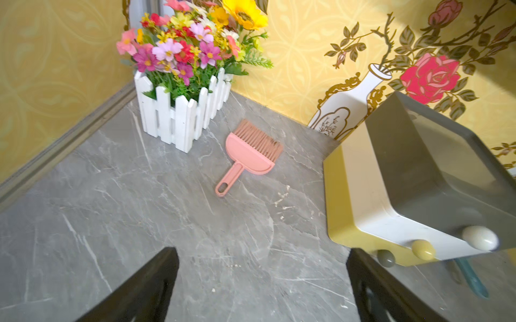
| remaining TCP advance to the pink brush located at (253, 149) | 31 cm |
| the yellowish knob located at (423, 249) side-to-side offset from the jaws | right 25 cm |
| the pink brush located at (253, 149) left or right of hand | left |
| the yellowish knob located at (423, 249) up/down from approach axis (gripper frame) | down 16 cm |
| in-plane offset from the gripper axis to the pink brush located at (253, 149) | left 1 cm, down 8 cm |
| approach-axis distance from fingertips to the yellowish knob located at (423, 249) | 12 cm |
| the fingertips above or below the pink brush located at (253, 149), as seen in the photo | below |
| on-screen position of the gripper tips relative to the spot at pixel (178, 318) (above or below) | above |
